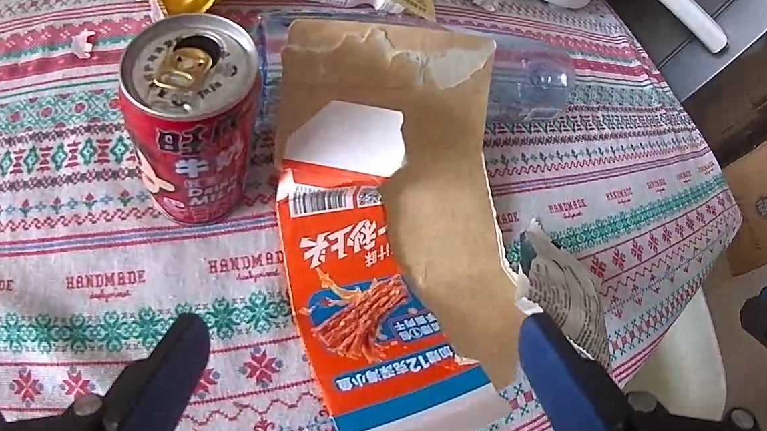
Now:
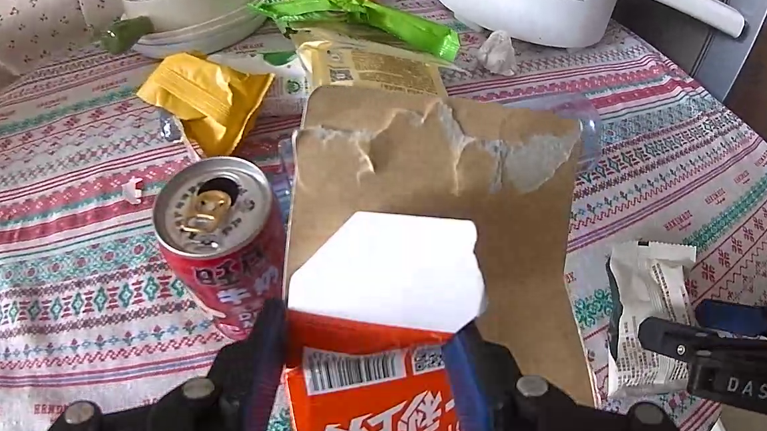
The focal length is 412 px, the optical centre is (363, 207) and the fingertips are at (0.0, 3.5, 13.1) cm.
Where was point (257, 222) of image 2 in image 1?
[239, 90]
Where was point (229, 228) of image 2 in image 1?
[206, 91]
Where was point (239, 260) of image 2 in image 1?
[212, 127]
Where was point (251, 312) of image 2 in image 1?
[204, 188]
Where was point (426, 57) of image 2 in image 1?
out of view
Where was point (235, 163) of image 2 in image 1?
[220, 23]
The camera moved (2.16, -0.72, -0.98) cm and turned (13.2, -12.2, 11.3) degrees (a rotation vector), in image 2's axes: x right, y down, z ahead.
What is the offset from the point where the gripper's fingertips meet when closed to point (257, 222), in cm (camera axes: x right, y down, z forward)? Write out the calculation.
In image 1: (239, 90)
Lens distortion: too large to triangulate
Estimated depth ≈ 14.1 cm
Right of the camera = (x − centre x) × depth / focal length = (257 − 363) × 14.1 / 412 = -3.6 cm
Down from the camera = (y − centre y) × depth / focal length = (222 − 207) × 14.1 / 412 = 0.5 cm
Offset = (right, down, depth) − fingertips = (-3.6, 0.5, 14.1) − (0.0, 3.5, 13.1) = (-3.6, -3.0, 1.0) cm
Between the fingers? no
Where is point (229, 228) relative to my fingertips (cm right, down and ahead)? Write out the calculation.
In image 1: (206, 91)
Lens distortion: too large to triangulate
Estimated depth ≈ 14.1 cm
Right of the camera ≈ -4.8 cm
Down from the camera ≈ 0.7 cm
Offset = (right, down, depth) − fingertips = (-4.8, 0.7, 14.1) − (0.0, 3.5, 13.1) = (-4.8, -2.8, 1.0) cm
Between the fingers? no
